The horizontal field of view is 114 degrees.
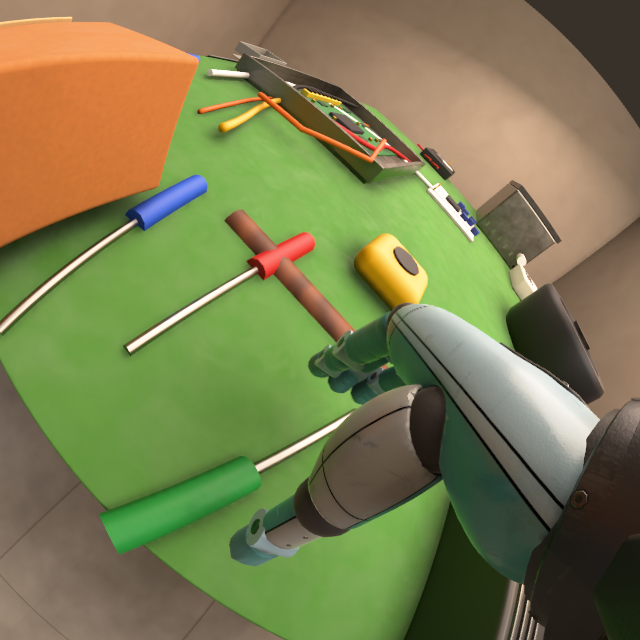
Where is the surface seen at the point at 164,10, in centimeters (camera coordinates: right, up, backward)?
(-124.0, 246.9, -148.6)

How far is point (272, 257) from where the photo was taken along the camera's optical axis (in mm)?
331

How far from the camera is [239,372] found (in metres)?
0.253

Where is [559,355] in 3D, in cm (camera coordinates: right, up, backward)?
(61.6, -9.1, -66.4)

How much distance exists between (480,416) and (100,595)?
3.260ft

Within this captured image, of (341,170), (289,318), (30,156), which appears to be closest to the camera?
(30,156)

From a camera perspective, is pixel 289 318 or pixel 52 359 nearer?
pixel 52 359

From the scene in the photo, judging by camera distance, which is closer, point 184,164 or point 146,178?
point 146,178

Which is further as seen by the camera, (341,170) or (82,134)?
(341,170)

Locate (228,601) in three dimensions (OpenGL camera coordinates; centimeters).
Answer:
(-6.0, -18.3, -14.7)

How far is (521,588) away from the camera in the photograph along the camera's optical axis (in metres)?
0.162

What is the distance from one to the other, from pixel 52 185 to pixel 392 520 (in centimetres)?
39.5

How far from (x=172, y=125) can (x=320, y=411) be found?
280mm

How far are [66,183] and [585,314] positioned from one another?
8.757 ft

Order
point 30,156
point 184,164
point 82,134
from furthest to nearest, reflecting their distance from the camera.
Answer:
1. point 184,164
2. point 82,134
3. point 30,156

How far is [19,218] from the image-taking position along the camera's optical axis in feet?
0.472

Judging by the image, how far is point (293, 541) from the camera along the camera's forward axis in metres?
0.110

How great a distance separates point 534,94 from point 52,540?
378.0 cm

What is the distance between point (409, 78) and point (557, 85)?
1.358 meters

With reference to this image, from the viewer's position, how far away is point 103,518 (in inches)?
5.08

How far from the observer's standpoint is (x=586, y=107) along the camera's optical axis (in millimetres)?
1631

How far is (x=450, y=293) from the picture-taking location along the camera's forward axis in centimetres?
64.9

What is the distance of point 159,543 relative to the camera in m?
0.147
